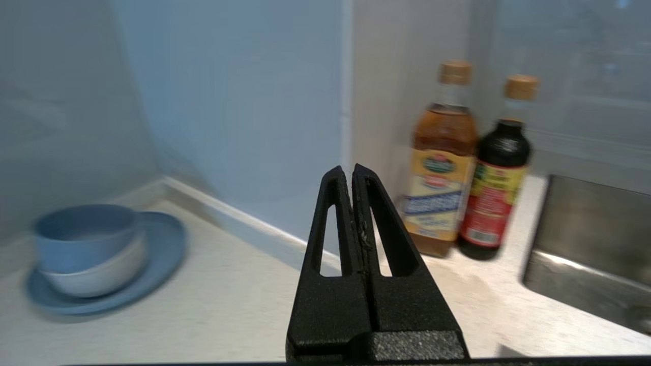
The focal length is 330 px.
[INFO] extra camera distance point <28, 208> compared to point <272, 144>: 7.5 cm
[INFO] lens-to-point <287, 46> distance: 32.0 cm
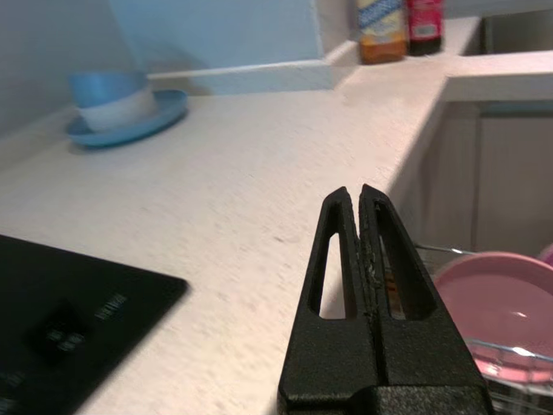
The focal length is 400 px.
[INFO] extra camera distance point <524, 227> compared to point <202, 368>: 41.3 cm
[INFO] lens-to-point <245, 306> distance: 25.1 cm
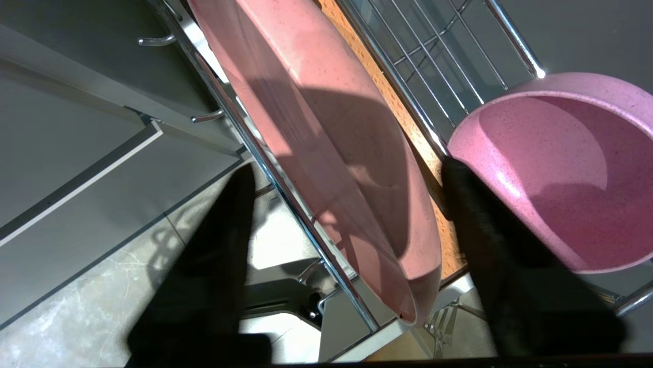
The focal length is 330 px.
[INFO] extra camera distance point <548, 168> compared to point <637, 164>: 3.9 cm
[INFO] lens-to-point <148, 88> distance: 35.0 cm
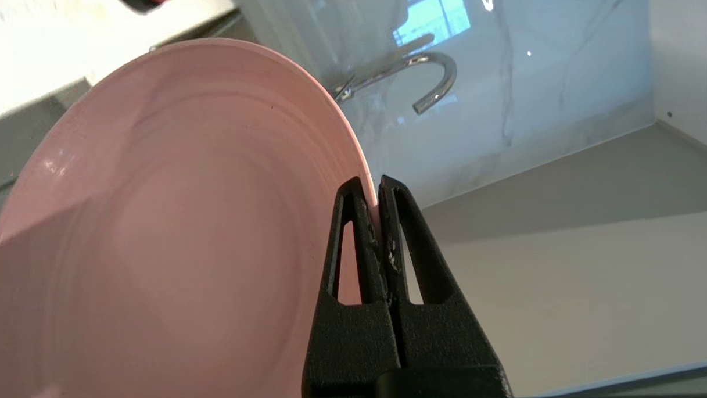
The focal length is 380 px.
[INFO] extra camera distance point <117, 40> compared to point <60, 46>: 7.1 cm
[INFO] lens-to-point <79, 26> distance: 34.7 cm
